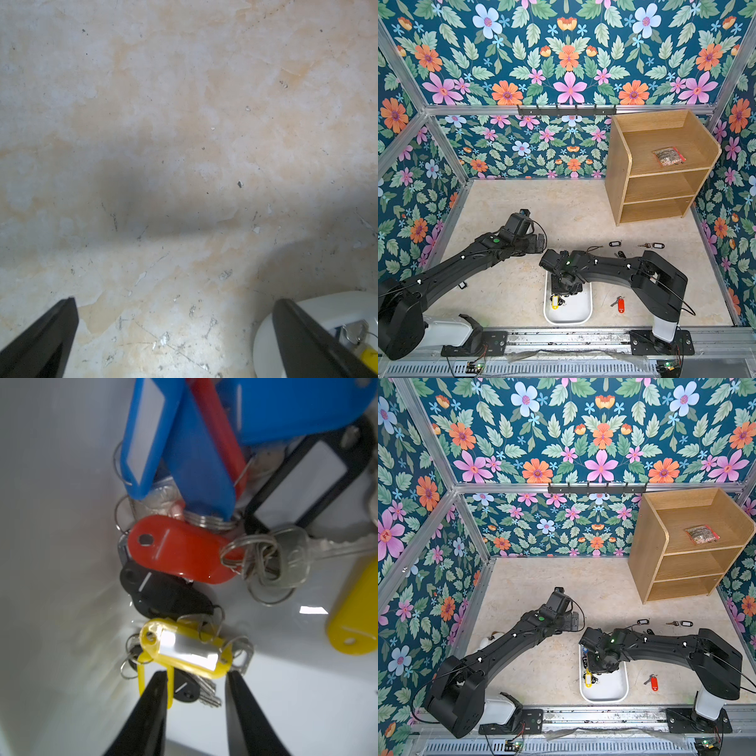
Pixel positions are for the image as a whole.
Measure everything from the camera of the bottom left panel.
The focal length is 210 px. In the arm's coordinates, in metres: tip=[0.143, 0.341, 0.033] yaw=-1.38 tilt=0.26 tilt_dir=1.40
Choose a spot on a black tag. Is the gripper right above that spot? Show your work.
Black tag: at (186, 690)
Going straight down, the gripper lands at: (194, 663)
Offset right in the picture ≈ -0.006 m
Offset up in the picture ≈ -0.028 m
Picture right, in the arm's axes = (cos(yaw), sin(yaw)) = (cos(-1.38), sin(-1.38)) = (0.190, -0.982)
Picture up, in the arm's axes = (-sin(yaw), cos(yaw)) = (0.982, 0.190)
Move = offset right × picture right + offset up × picture up = -0.006 × (0.190, -0.982) + (-0.028) × (0.982, 0.190) = (-0.029, 0.001) m
Goal = tip + move = (0.143, 0.341) + (-0.029, 0.001) = (0.114, 0.342) m
Length of the move = √((-0.029)² + 0.001²) = 0.029 m
Lined up (within 0.02 m)? 0.029 ≥ 0.02, so no
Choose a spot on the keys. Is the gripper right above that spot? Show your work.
Keys: at (183, 548)
Going straight down, the gripper lands at: (194, 663)
Offset right in the picture ≈ -0.003 m
Offset up in the picture ≈ 0.058 m
Picture right, in the arm's axes = (cos(yaw), sin(yaw)) = (cos(-1.38), sin(-1.38)) = (0.190, -0.982)
Picture up, in the arm's axes = (-sin(yaw), cos(yaw)) = (0.982, 0.190)
Move = offset right × picture right + offset up × picture up = -0.003 × (0.190, -0.982) + 0.058 × (0.982, 0.190) = (0.056, 0.014) m
Goal = tip + move = (0.143, 0.341) + (0.056, 0.014) = (0.199, 0.355) m
Length of the move = √(0.056² + 0.014²) = 0.058 m
Lined up (within 0.02 m)? 0.058 ≥ 0.02, so no
